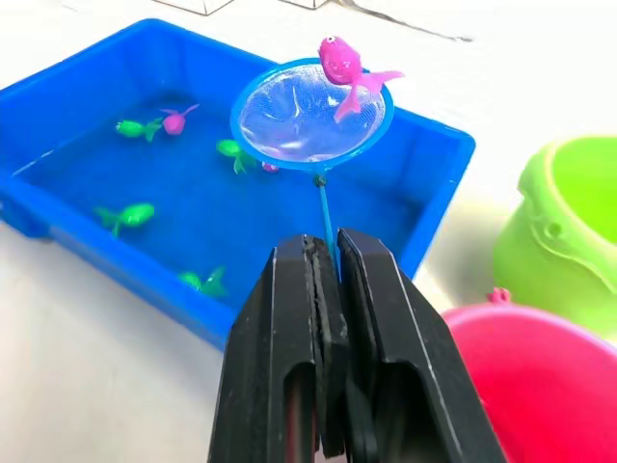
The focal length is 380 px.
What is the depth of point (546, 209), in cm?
19.3
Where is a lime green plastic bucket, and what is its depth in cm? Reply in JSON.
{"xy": [555, 248], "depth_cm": 19.3}
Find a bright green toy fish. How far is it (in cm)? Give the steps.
Location: (136, 214)
Edge pixels: (103, 222), (150, 217)
Size in pixels = √((150 − 103)² + (222 − 217)²) = 47 px
True size ≈ 3.5 cm
Distance = focal length × true size ÷ size in pixels = 380 × 3.5 ÷ 47 = 28.3 cm
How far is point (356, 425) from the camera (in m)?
0.060
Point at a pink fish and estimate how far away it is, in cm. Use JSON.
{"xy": [339, 58], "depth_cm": 17.4}
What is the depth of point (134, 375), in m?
0.225
